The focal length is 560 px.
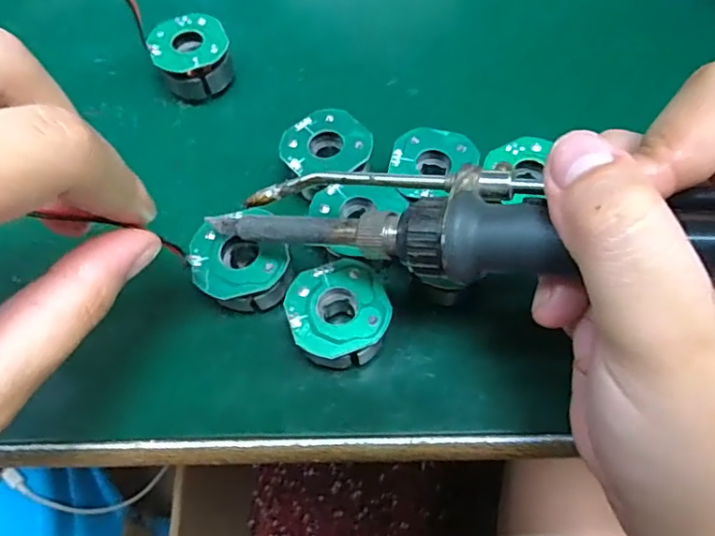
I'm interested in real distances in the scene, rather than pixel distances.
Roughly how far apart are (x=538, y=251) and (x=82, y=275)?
0.10 metres

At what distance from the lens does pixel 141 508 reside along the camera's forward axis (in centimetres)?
61.1

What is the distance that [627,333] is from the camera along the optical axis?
0.10 m

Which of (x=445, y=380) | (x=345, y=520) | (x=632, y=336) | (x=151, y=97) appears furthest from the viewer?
(x=345, y=520)

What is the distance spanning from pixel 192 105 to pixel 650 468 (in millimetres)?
216

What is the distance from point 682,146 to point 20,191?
12.5cm

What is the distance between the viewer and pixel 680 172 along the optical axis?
0.11 metres

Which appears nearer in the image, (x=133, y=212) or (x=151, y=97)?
(x=133, y=212)

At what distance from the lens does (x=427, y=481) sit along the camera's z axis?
826mm

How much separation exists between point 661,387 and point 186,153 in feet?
0.63

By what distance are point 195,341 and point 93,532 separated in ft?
1.44

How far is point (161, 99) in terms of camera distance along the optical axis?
24.5cm

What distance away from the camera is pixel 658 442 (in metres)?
0.11

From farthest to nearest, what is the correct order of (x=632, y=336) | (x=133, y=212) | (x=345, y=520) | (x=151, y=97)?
(x=345, y=520) > (x=151, y=97) > (x=133, y=212) > (x=632, y=336)

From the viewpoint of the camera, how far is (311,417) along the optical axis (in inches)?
6.98

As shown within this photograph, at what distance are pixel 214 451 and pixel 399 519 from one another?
717mm

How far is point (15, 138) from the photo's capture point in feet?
0.32

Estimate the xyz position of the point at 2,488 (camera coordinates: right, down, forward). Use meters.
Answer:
(-0.290, 0.182, 0.486)

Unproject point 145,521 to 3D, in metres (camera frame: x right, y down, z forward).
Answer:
(-0.219, 0.264, 0.606)

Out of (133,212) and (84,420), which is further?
(84,420)

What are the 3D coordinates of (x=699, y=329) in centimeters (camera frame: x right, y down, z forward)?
(6.5, 1.2, 10.2)

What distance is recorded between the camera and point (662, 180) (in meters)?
0.11

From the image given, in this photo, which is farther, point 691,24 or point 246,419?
point 691,24
